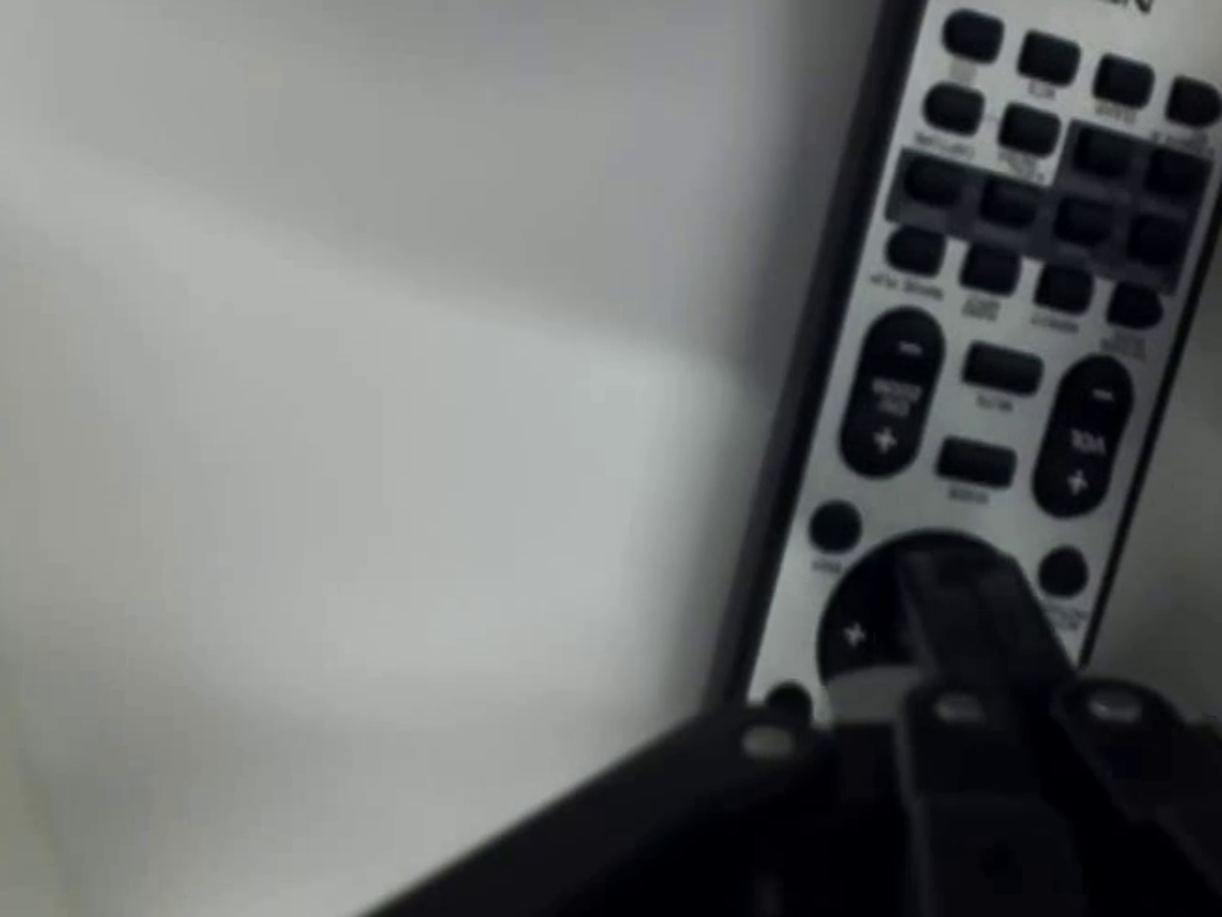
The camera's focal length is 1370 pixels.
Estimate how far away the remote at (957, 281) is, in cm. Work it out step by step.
Real size ≈ 5.0 cm
Edge pixels: (824, 248), (1184, 339)
Size in pixels = √((1184 − 824)² + (339 − 248)²) = 371 px
Depth = focal length × real size ÷ size in pixels = 1370 × 5.0 ÷ 371 = 18.5 cm
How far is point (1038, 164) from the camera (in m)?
0.171
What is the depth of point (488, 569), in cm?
18.8
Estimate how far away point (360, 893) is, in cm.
19.4
